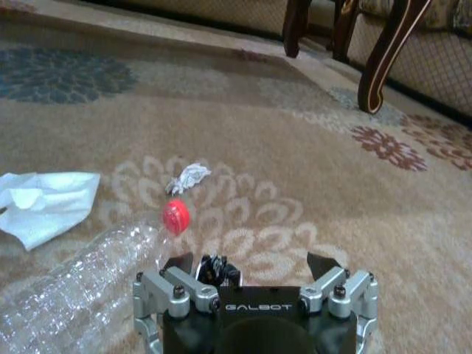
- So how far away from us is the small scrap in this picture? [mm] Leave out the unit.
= 382
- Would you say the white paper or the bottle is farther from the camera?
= white paper
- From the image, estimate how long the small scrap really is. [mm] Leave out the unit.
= 69
